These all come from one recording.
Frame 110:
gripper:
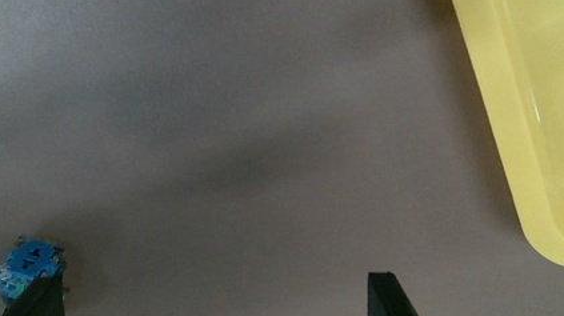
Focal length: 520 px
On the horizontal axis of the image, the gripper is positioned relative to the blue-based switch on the right.
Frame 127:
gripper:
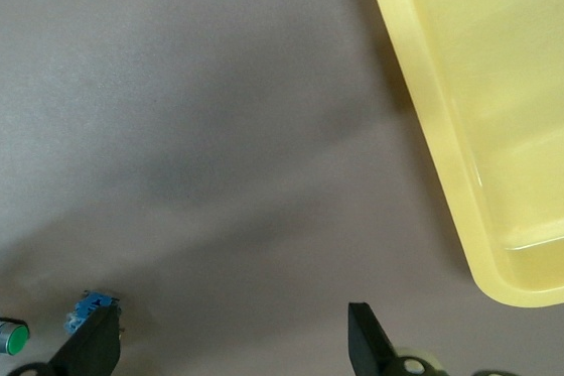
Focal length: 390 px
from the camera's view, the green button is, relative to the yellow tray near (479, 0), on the left.
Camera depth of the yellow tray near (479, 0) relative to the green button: closer.
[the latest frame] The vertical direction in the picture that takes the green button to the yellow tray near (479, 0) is up.
